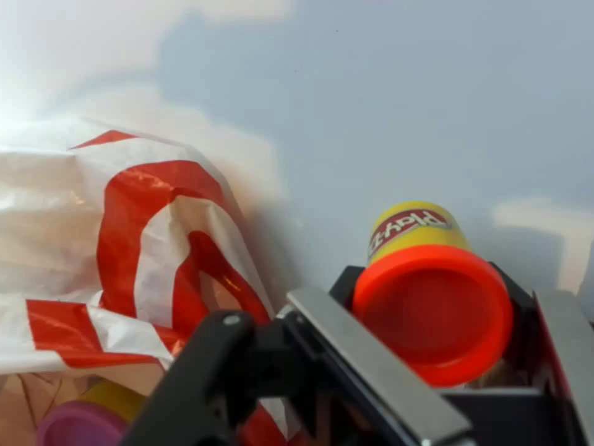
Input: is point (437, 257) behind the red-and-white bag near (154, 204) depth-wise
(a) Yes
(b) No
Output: (b)
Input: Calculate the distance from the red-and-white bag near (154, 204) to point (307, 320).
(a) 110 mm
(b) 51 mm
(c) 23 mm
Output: (a)
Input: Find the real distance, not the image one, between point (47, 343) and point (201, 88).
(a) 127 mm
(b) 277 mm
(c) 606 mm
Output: (a)
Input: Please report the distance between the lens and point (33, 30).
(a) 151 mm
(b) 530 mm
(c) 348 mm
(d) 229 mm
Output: (d)
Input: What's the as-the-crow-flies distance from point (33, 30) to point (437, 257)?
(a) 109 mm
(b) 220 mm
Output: (b)
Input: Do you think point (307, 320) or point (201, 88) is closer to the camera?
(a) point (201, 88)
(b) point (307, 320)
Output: (b)
